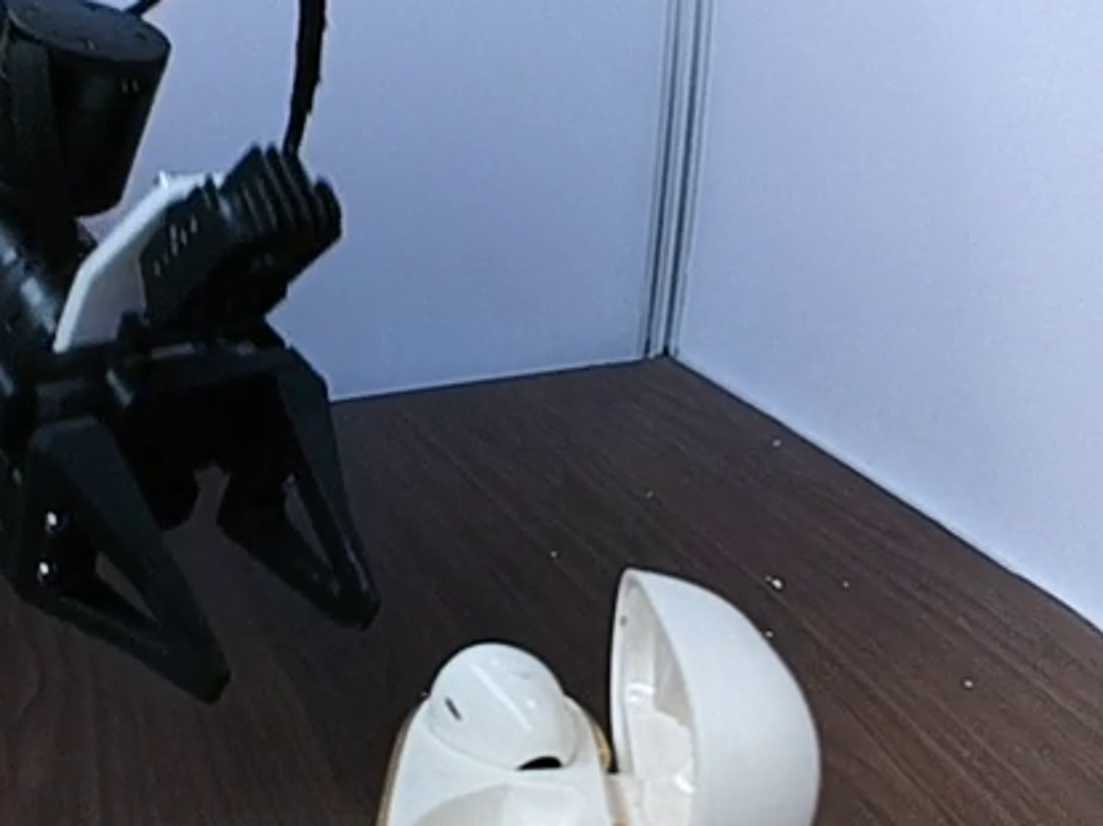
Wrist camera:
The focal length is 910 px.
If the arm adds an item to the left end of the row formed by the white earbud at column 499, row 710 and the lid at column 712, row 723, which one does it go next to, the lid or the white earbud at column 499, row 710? the white earbud
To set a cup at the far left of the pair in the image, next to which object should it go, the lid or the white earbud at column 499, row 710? the white earbud
